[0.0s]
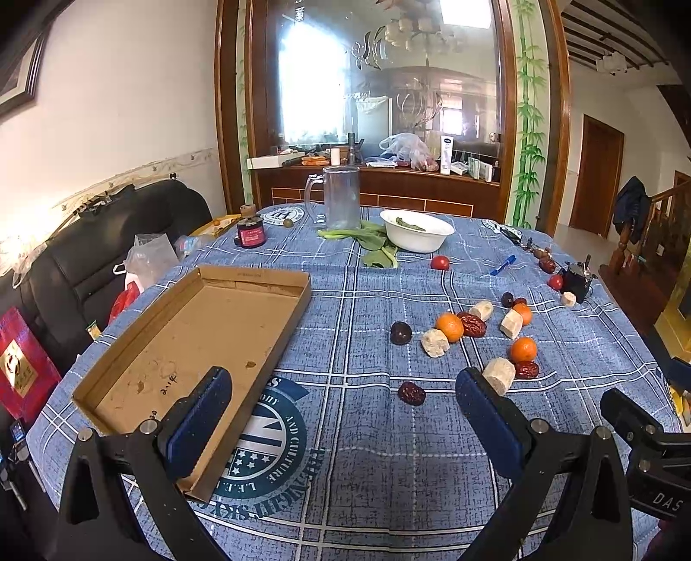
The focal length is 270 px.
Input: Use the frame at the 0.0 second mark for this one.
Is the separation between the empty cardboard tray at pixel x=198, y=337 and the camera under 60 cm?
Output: yep
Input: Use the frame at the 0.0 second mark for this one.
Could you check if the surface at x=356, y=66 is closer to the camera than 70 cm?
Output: nope
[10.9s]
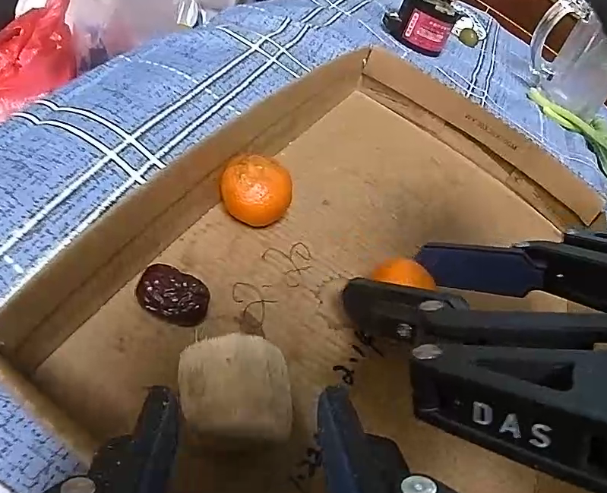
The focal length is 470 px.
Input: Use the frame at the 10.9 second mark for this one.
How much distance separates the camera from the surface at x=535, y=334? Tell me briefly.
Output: Somewhere near 10.8 cm.
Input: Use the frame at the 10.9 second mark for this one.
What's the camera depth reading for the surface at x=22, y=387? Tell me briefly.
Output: 10.3 cm from the camera.
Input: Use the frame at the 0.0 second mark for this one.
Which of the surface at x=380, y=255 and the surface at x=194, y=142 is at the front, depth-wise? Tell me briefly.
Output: The closer one is the surface at x=380, y=255.
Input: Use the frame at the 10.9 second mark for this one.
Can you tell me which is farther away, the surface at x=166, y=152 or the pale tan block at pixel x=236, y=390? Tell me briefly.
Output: Farther: the surface at x=166, y=152
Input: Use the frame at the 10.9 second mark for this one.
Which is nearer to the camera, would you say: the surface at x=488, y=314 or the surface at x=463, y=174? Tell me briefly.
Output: The surface at x=488, y=314 is closest.
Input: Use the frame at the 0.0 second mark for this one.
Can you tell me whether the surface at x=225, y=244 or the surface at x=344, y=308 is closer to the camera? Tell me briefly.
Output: The surface at x=344, y=308 is nearer.
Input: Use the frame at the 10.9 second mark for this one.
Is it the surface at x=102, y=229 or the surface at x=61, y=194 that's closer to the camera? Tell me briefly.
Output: The surface at x=102, y=229, by the look of it.
